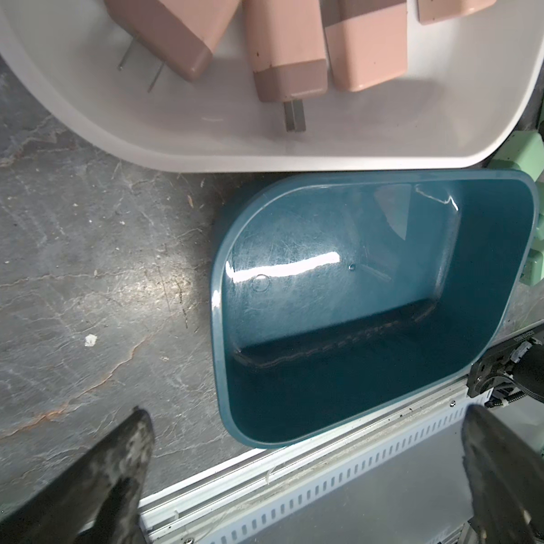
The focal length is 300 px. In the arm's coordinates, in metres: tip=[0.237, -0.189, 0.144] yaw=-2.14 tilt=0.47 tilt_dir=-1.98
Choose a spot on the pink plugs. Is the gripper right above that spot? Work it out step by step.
Pink plugs: at (284, 47)
Where the gripper would land: (215, 273)
Error right in the image ≈ 0.035 m
Error up in the image ≈ 0.115 m
Image right, in the arm's axes = (cos(yaw), sin(yaw)) = (cos(-2.14), sin(-2.14)) = (-0.539, -0.842)
Image up, in the arm's axes = (-sin(yaw), cos(yaw)) = (0.842, -0.539)
Move = error right × image right + error up × image up = 0.035 × (-0.539, -0.842) + 0.115 × (0.842, -0.539) = (0.078, -0.091) m
Goal = tip + move = (0.237, -0.189) + (0.078, -0.091) = (0.315, -0.280) m
Length of the move = √(0.078² + (-0.091)²) = 0.120 m
Lined up (within 0.02 m)? 0.120 ≥ 0.02, so no
